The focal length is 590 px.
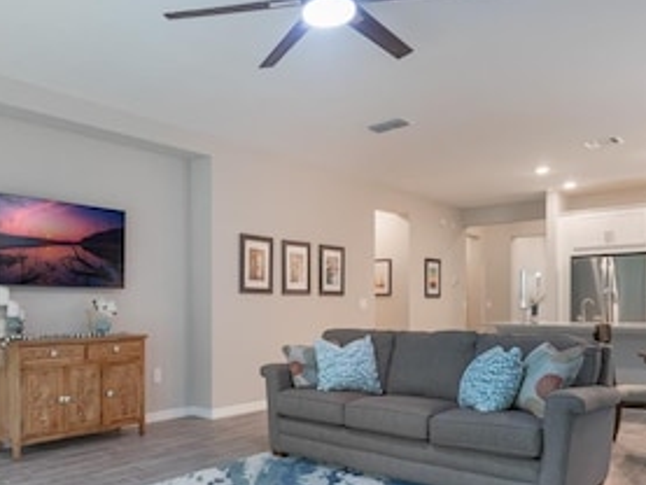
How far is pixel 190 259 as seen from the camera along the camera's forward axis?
227 inches

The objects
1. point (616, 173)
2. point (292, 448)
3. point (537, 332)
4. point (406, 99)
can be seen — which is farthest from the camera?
point (616, 173)

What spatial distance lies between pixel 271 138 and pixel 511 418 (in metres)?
3.63

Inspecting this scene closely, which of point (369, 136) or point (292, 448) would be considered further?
point (369, 136)

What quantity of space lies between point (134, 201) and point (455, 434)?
3.48 meters

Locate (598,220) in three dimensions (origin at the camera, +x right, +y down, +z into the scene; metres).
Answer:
(3.51, -0.21, 8.78)

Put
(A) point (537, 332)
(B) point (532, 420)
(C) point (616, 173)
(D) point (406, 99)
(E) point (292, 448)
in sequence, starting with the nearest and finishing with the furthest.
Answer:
(B) point (532, 420) < (E) point (292, 448) < (D) point (406, 99) < (A) point (537, 332) < (C) point (616, 173)

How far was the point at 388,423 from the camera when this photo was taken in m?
3.51

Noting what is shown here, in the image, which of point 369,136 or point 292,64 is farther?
point 369,136

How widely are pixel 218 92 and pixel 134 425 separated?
283 centimetres

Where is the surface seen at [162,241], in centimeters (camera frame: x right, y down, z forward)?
(-160, 0, 555)

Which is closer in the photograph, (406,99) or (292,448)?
(292,448)

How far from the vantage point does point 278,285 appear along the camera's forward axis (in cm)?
645

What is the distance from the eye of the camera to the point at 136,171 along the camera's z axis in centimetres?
534

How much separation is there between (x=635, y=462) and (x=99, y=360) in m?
3.91

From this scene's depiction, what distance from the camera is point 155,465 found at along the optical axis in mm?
3729

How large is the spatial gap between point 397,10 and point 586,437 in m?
2.49

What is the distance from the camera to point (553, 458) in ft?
10.1

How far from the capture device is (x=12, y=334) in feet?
13.2

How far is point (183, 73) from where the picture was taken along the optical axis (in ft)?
13.7

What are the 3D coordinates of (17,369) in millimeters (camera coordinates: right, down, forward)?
(-2164, 891, 3750)

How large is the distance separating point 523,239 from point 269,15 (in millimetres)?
7746

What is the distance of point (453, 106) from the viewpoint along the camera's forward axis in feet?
17.1
